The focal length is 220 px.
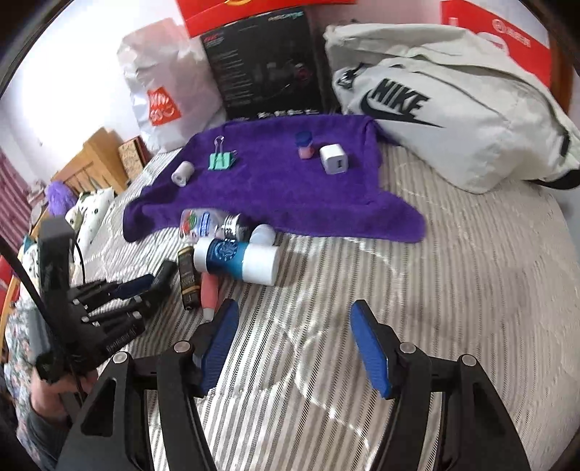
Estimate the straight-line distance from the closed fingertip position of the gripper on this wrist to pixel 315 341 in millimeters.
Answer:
57

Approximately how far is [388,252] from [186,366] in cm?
18.7

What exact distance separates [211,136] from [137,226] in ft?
0.696

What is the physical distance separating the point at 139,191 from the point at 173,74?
0.819 feet

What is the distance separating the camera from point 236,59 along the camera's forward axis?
29.3 cm

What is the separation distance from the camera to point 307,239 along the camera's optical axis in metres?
0.225

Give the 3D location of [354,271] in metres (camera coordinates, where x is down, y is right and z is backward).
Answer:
(0.022, 0.053, -0.196)

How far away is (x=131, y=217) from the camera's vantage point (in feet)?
0.839

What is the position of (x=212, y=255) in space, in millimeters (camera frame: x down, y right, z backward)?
(8, -71, -183)

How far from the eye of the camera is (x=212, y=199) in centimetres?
28.8

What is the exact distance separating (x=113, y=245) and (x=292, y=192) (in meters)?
0.325

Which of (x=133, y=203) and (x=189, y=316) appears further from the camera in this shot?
(x=133, y=203)

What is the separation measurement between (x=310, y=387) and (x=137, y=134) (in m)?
0.925

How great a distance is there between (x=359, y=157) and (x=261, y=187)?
0.446 ft

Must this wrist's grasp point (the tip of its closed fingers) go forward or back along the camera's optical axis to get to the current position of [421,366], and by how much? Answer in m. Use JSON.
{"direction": "back", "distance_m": 0.069}

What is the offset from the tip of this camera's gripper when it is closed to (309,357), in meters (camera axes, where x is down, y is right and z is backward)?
(0.051, 0.010, -0.030)

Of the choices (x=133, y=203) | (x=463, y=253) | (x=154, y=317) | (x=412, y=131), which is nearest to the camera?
(x=463, y=253)

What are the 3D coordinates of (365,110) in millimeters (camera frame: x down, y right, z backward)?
(-208, 107, -283)

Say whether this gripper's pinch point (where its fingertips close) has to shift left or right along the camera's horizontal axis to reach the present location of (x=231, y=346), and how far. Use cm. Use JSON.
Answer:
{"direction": "left", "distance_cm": 5.6}

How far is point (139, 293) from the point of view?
203 millimetres

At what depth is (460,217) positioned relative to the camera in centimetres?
20.3

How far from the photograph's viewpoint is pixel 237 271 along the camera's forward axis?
181mm

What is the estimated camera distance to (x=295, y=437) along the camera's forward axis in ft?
0.401

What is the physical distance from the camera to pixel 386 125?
26.4cm

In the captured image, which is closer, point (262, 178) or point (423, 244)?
point (423, 244)

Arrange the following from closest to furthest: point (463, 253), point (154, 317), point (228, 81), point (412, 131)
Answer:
point (463, 253) < point (154, 317) < point (412, 131) < point (228, 81)

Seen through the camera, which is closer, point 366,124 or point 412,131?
point 412,131
